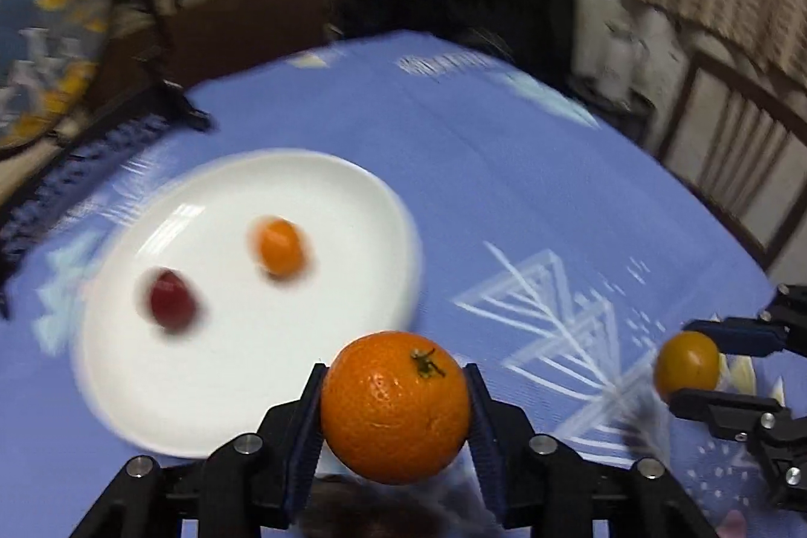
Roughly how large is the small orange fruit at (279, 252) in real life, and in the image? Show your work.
Real size: about 4.1 cm
Edge pixels: (274, 218), (284, 278)
Apparent size = sqrt((284 - 274)^2 + (278 - 218)^2) = 61 px
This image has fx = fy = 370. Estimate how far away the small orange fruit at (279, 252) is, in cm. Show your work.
Distance = focal length * real size / apparent size = 370 * 4.1 / 61 = 24.9 cm
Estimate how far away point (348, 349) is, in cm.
10.5
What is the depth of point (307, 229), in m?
0.276
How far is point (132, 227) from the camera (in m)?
0.258
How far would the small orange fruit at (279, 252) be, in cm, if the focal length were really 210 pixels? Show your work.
Distance = focal length * real size / apparent size = 210 * 4.1 / 61 = 14.1 cm
